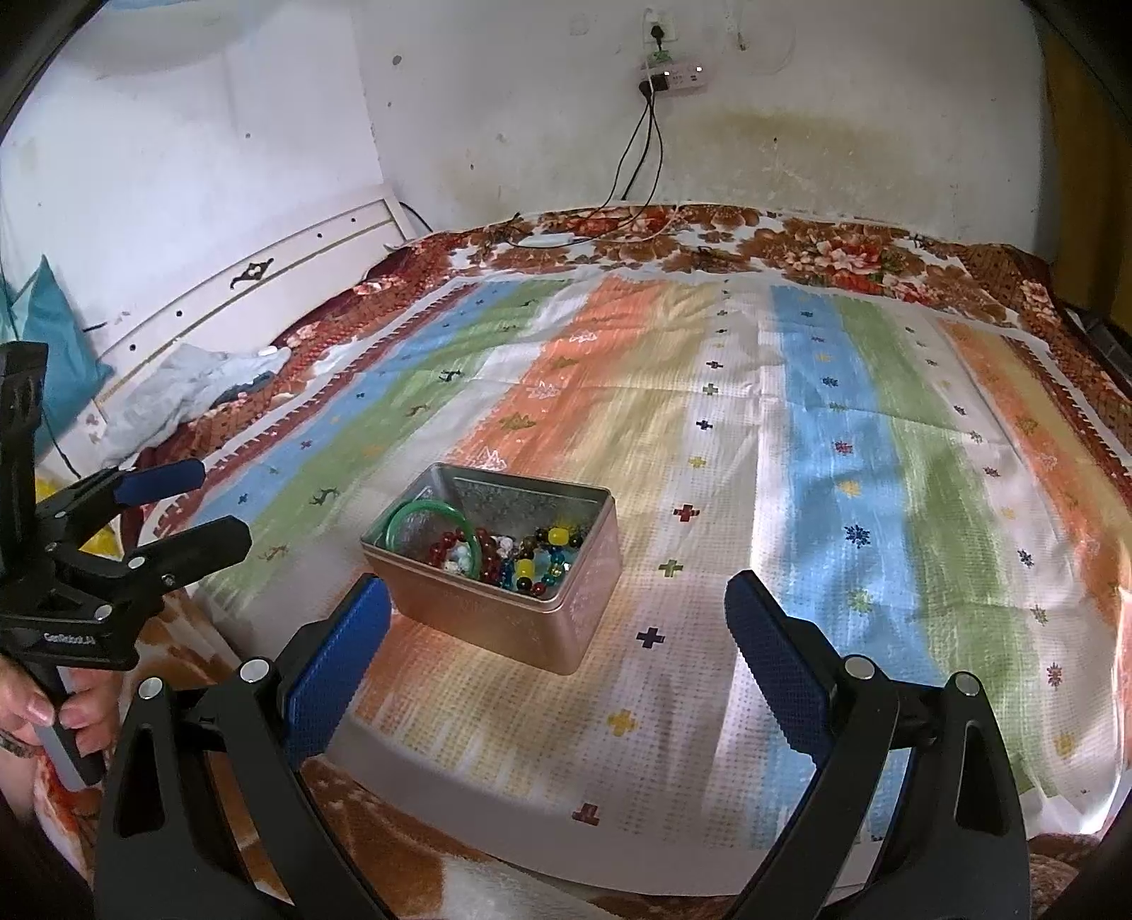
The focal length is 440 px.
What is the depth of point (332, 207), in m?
1.01
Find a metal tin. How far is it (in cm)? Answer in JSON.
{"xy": [548, 634], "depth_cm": 20.6}
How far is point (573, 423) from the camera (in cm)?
43.6
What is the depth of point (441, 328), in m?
0.71
